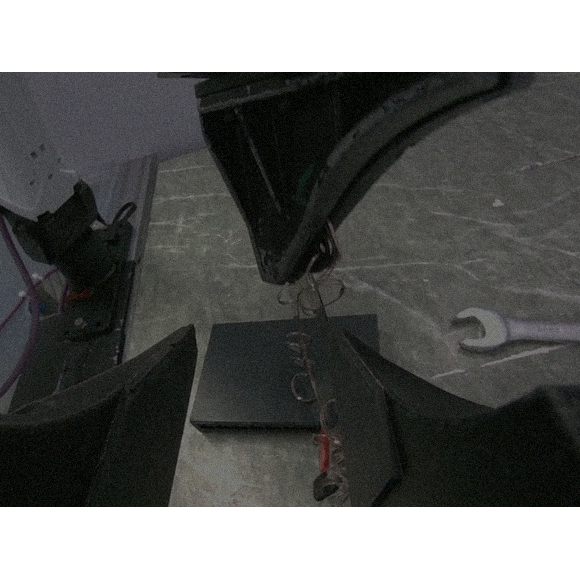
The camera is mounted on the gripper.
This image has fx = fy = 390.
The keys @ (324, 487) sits 19.7 cm from the gripper's fingertips.
